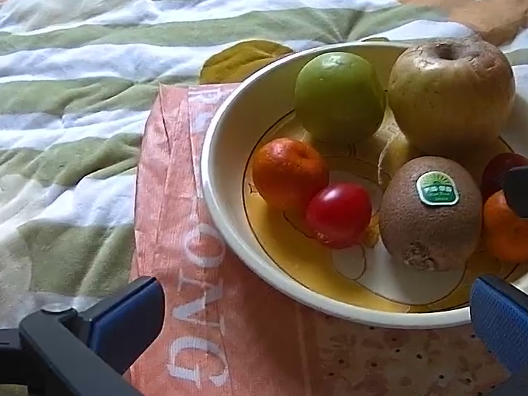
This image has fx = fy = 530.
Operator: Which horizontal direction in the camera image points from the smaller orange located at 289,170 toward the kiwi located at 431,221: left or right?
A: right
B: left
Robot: A
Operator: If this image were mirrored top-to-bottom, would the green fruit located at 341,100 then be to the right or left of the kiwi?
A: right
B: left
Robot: B
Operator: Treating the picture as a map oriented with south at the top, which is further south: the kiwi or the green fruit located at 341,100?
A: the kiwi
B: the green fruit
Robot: B
